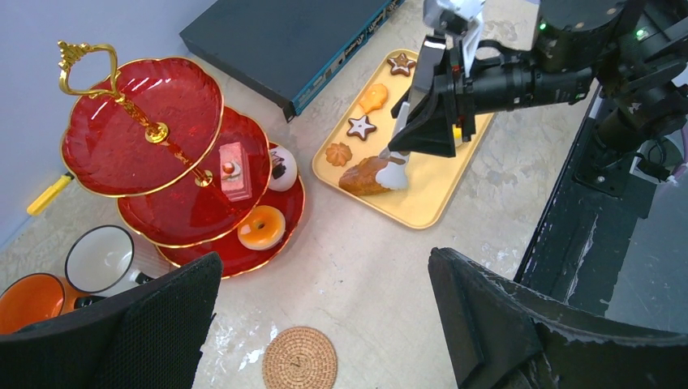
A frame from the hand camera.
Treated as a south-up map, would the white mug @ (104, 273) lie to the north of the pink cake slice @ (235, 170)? yes
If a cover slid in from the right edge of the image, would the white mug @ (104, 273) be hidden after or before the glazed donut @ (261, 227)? after
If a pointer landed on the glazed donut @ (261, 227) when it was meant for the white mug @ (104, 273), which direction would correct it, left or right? left
